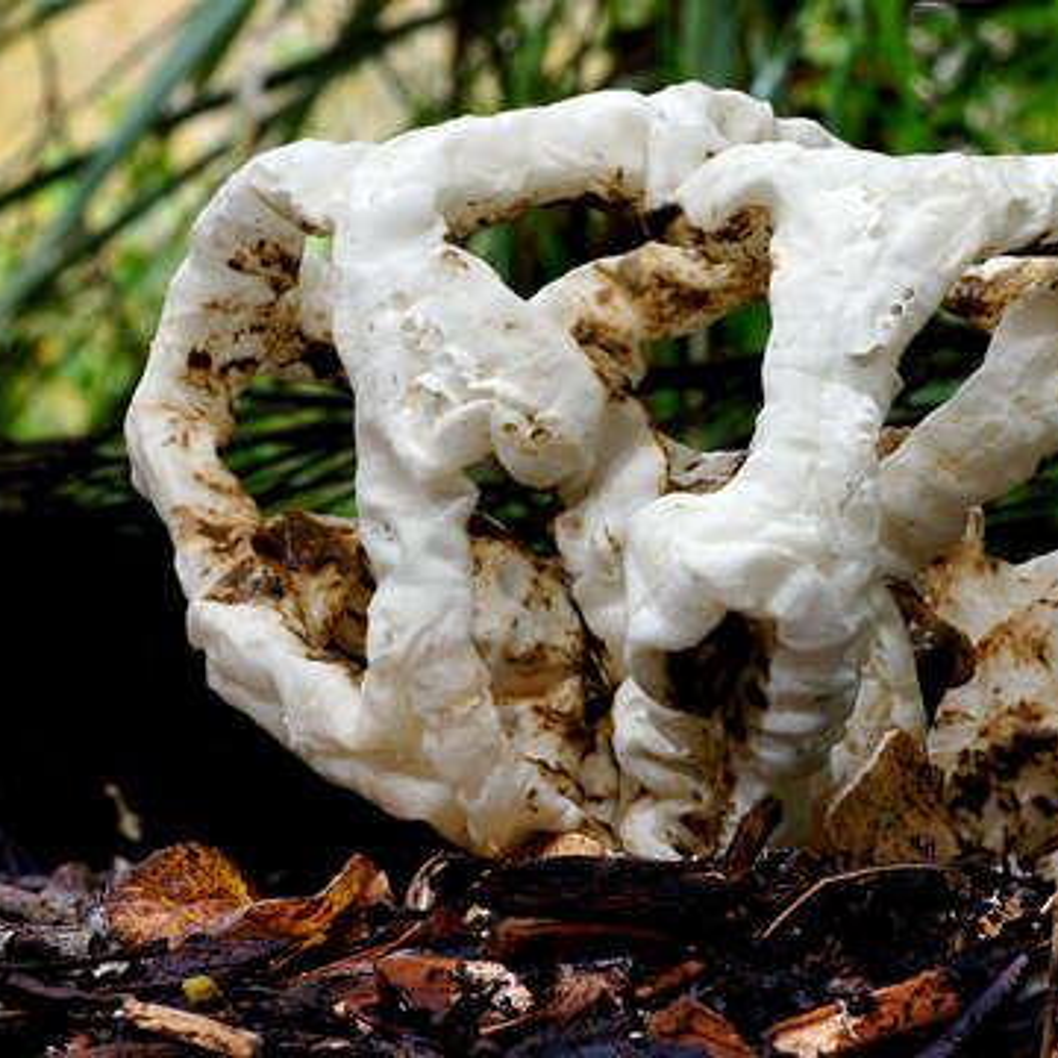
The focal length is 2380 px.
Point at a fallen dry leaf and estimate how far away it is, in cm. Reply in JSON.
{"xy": [230, 900], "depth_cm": 30.9}
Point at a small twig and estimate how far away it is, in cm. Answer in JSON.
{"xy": [839, 880], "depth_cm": 27.8}
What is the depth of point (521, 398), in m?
0.29
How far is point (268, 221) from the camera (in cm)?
31.0
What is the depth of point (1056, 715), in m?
0.31
